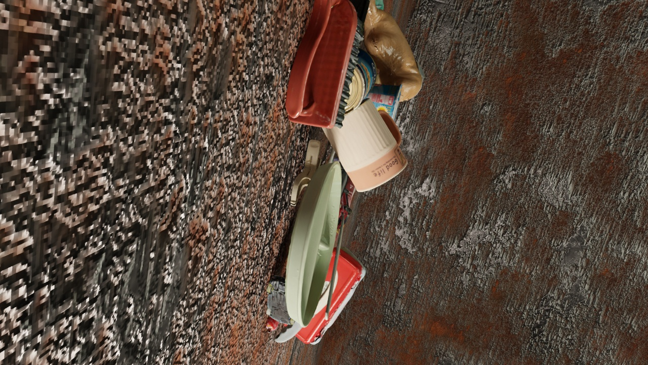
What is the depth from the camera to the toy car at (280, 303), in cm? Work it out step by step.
Edges: (274, 275), (283, 323)
Physical span across the line of sight ≈ 7.4 cm
Span in the image = √((283 − 274)² + (323 − 275)²) = 49 px
Focal length ≈ 460 px
Distance = focal length × physical span ÷ span in the image = 460 × 7.4 ÷ 49 = 69.5 cm
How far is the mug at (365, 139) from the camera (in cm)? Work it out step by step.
Edges: (346, 113), (386, 182)
Physical span across the line of sight ≈ 11.3 cm
Span in the image = √((386 − 346)² + (182 − 113)²) = 80 px
Distance = focal length × physical span ÷ span in the image = 460 × 11.3 ÷ 80 = 65.0 cm
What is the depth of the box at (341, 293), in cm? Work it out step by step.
Edges: (350, 251), (306, 344)
Physical span across the line of sight ≈ 20.3 cm
Span in the image = √((350 − 306)² + (344 − 251)²) = 103 px
Distance = focal length × physical span ÷ span in the image = 460 × 20.3 ÷ 103 = 90.7 cm
